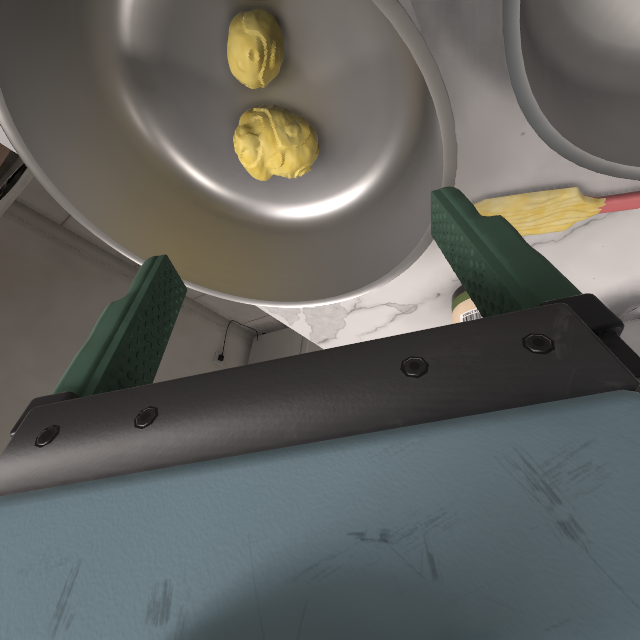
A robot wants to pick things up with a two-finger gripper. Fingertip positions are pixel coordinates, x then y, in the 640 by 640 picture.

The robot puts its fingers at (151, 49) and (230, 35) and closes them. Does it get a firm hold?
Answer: No

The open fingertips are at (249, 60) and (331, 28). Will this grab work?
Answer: No

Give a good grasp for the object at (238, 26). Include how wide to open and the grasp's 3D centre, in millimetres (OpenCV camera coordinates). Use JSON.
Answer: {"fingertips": [[213, 12], [297, 72]], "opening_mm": 57, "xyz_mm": [-39, -172, 218]}

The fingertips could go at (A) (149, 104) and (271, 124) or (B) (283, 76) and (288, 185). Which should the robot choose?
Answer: B

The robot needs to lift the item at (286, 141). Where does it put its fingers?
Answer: [[230, 104], [319, 166]]

